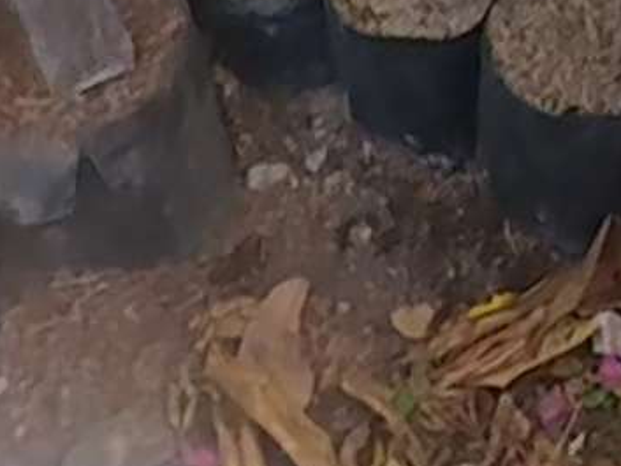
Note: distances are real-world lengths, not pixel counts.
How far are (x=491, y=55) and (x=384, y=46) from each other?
96mm

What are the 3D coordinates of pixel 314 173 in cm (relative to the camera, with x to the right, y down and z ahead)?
(0.5, -5.1, 97.9)

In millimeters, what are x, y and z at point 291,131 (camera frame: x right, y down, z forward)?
(-14, -88, 995)

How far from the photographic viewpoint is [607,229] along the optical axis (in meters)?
0.835

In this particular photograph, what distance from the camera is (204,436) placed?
85.9 centimetres

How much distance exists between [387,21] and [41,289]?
34.6 centimetres

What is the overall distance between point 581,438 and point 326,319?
22.6cm

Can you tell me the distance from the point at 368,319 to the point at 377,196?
0.111 meters

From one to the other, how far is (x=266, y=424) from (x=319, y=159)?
0.260 meters

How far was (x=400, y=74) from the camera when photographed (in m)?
0.870

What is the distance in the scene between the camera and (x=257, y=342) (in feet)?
2.906

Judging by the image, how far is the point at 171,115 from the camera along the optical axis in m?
0.862

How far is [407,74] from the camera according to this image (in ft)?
2.841

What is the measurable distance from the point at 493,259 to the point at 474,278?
0.074 feet

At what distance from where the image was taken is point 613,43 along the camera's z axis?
0.789 m

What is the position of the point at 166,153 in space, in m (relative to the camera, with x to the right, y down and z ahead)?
(-0.104, -0.059, 0.875)

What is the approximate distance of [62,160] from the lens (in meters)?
0.823

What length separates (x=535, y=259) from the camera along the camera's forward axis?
2.946 feet
